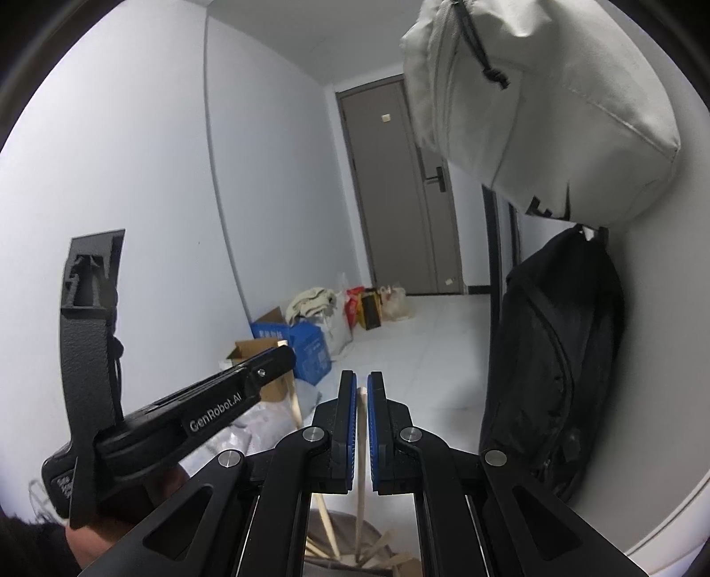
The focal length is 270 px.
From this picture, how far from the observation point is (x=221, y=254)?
114.1 cm

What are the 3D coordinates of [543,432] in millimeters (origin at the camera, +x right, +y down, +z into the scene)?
(180, 124, 208)

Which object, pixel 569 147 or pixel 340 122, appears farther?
pixel 340 122

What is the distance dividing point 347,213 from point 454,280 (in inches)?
43.45

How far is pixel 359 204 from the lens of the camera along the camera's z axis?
2.316 meters

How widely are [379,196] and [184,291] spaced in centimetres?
179.6

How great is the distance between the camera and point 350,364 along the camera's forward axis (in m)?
1.515

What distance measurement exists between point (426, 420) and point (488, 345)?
2.118ft

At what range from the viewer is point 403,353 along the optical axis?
153.7 centimetres

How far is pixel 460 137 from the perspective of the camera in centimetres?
16.8

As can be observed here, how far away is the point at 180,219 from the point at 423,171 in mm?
1821

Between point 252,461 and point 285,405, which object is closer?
point 252,461

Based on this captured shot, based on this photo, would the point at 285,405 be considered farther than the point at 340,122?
No

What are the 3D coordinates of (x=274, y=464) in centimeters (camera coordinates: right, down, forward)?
(-2.5, 4.5, 6.5)

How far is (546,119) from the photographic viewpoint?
11.7 centimetres

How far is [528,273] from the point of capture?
277 millimetres

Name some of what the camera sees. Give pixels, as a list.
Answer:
- thinner wooden chopstick (362, 448)
- grey holder (341, 527)

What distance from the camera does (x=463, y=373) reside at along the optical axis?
1.226m
